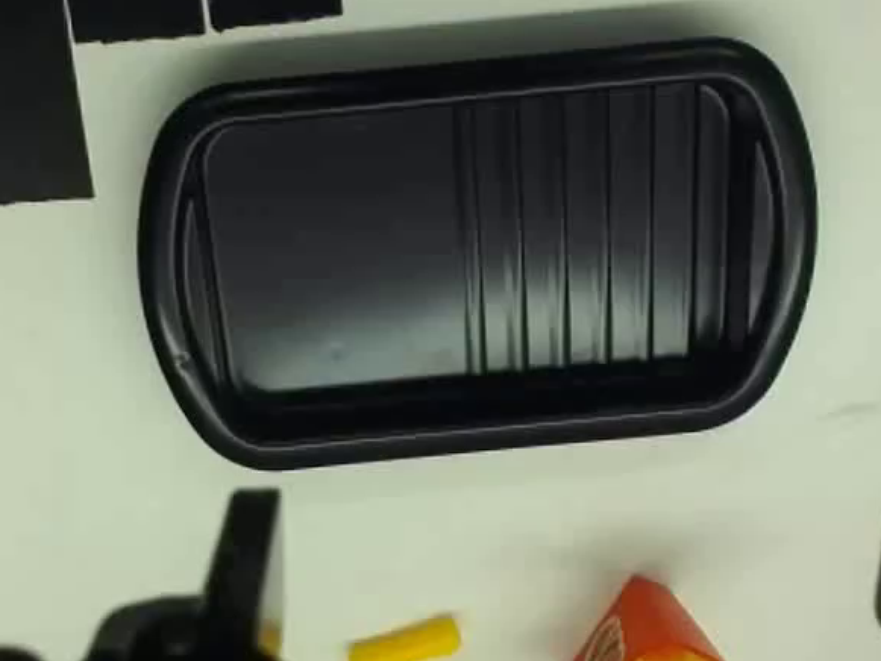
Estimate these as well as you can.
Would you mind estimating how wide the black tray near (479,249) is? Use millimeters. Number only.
153
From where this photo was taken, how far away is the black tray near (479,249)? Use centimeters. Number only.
45.2
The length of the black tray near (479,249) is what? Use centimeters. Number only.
26.2
